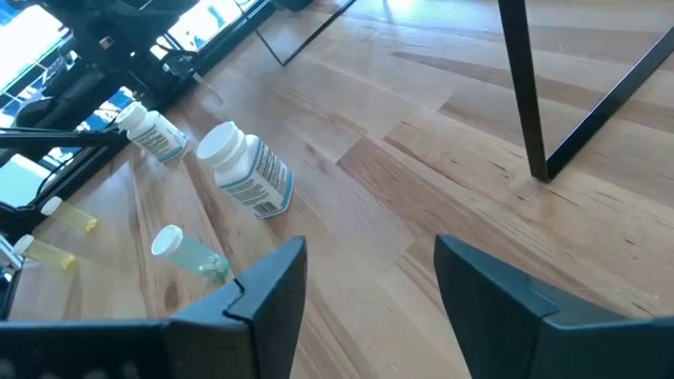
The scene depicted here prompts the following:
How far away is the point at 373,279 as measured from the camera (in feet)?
0.77

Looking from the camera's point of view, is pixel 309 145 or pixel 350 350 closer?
pixel 350 350

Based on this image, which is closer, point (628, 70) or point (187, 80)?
point (628, 70)

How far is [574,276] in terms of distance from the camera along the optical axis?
7.08 inches

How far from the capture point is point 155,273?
1.164ft

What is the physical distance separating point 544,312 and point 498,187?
0.604ft

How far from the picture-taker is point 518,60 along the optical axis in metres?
0.15

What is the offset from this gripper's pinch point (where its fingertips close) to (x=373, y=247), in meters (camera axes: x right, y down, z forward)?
(0.011, 0.023, 0.139)

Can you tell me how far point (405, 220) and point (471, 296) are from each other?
16.7cm

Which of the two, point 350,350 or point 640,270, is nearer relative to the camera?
point 640,270

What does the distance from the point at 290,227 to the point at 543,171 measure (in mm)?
198

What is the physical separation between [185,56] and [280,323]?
72.2 centimetres

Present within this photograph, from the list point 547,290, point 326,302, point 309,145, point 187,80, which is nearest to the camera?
point 547,290

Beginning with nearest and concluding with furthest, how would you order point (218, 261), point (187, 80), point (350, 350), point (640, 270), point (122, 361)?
point (122, 361) < point (640, 270) < point (350, 350) < point (218, 261) < point (187, 80)

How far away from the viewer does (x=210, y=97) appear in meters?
0.57

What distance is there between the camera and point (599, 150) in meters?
0.21

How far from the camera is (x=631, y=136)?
20.8cm

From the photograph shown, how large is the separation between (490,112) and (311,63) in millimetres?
272

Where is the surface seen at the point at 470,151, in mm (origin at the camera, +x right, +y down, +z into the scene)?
(96, -30, 257)

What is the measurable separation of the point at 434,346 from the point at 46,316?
470 millimetres

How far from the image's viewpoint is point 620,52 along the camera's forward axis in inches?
9.61

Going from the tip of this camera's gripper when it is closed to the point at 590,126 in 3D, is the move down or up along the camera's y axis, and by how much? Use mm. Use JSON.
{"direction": "up", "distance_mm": 60}

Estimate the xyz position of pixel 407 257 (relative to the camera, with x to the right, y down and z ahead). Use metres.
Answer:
(0.043, 0.045, 0.232)

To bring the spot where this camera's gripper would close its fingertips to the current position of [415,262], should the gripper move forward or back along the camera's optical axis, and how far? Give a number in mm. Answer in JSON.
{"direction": "forward", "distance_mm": 117}

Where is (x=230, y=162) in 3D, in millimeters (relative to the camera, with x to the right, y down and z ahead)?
(-90, -23, 270)

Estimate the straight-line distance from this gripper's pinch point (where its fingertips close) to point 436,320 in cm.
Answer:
11.6

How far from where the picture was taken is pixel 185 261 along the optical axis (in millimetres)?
280
